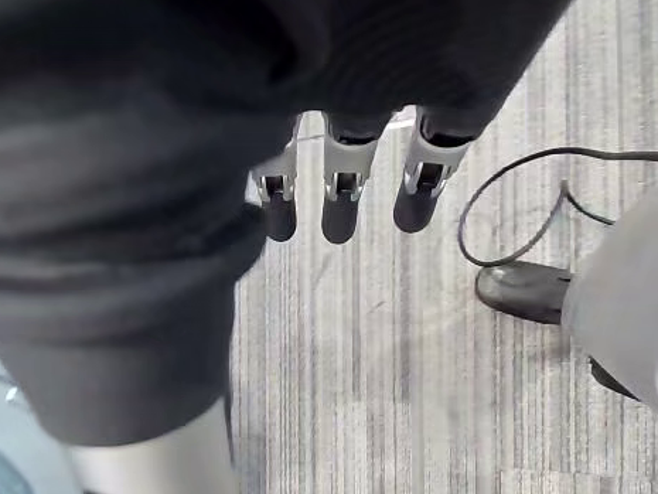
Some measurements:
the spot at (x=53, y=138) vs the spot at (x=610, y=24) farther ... the spot at (x=610, y=24)
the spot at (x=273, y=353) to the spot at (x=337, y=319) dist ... 11.3cm
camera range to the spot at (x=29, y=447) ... 39.5cm
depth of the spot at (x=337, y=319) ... 61.1cm
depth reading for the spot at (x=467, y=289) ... 56.9cm
